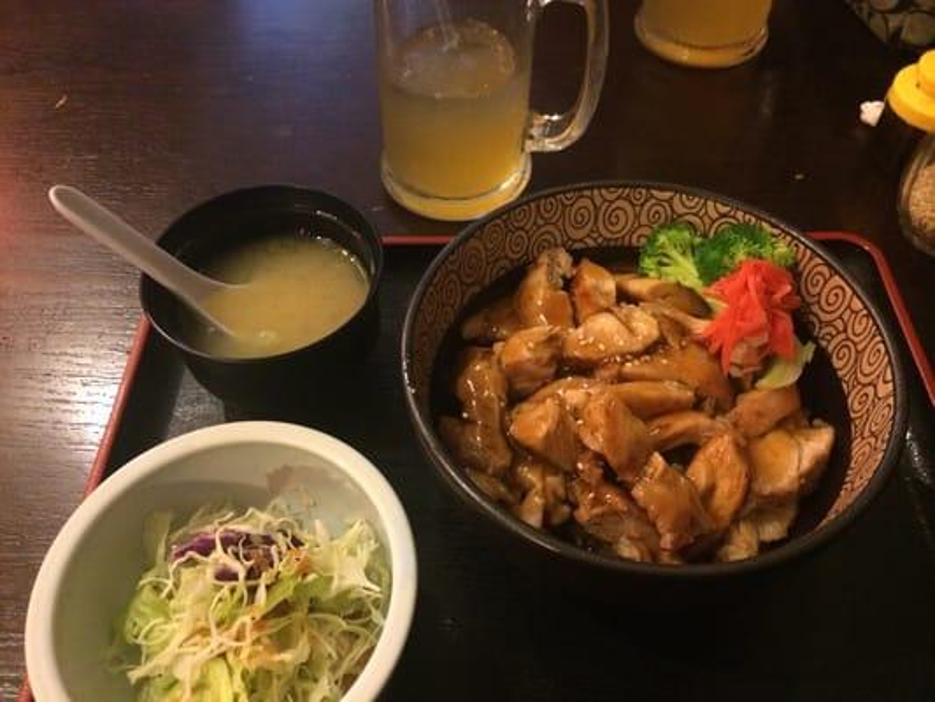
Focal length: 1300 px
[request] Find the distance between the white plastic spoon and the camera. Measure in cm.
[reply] roughly 50.1 centimeters
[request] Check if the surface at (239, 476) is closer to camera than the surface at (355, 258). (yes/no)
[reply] yes
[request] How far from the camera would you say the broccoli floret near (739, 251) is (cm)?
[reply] roughly 50.2 centimeters
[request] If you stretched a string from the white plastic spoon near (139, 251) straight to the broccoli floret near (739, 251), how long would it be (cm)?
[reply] roughly 23.2 centimeters
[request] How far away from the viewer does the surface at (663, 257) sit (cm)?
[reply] roughly 51.7 centimeters
